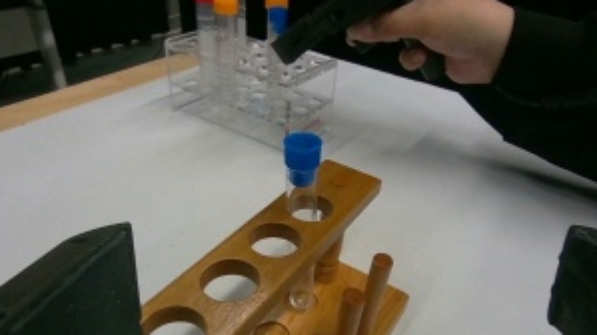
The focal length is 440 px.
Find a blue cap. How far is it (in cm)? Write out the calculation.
Pixel: (302, 142)
Opposite edges: (302, 132), (302, 186)
Size in the image = 186 − 132 = 54 px
Real size ≈ 2.3 cm
Depth = focal length × real size ÷ size in the image = 440 × 2.3 ÷ 54 = 18.7 cm
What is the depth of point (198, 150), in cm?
40.9
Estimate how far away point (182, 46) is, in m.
0.43
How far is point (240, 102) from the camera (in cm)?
41.8
